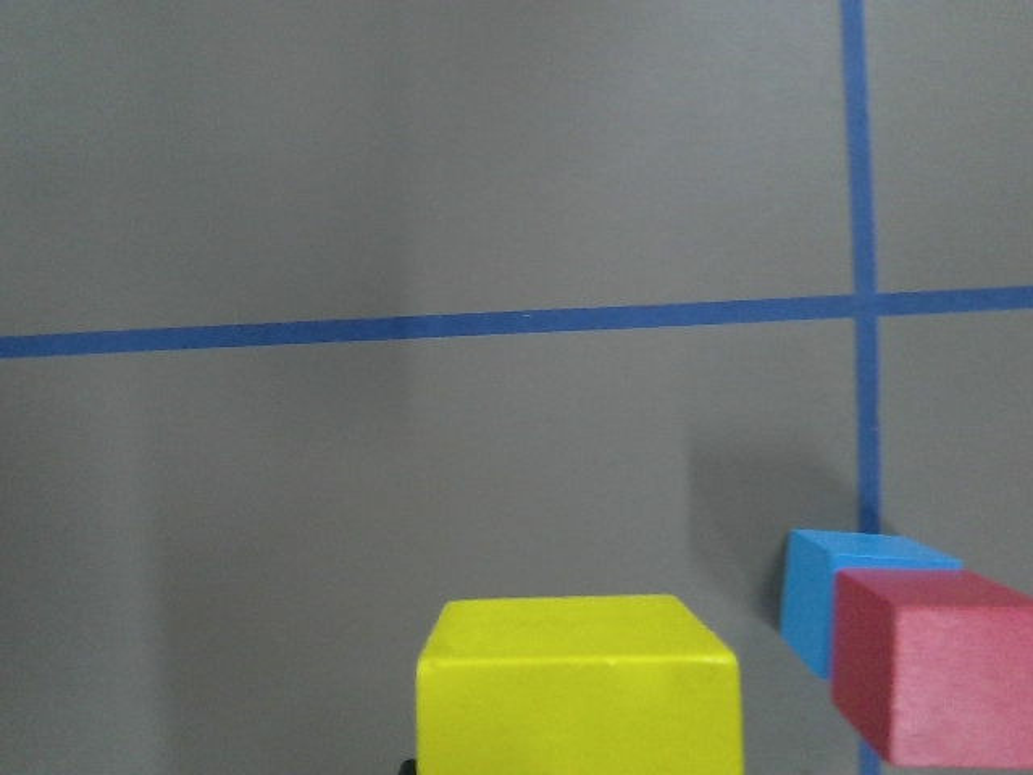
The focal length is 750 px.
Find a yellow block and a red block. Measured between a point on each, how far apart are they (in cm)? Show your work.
Yellow block: at (533, 685), depth ≈ 11.9 cm
Red block: at (930, 645), depth ≈ 22.6 cm
Offset in the image plane ≈ 12.6 cm
Depth offset = 22.6 - 11.9 = 10.7 cm
Straight-line distance = sqrt(offset in the image plane^2 + depth offset^2) = sqrt(12.6^2 + 10.7^2) = 16.5 cm
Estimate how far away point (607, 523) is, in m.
0.33
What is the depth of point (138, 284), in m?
0.34
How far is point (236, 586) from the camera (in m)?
0.34
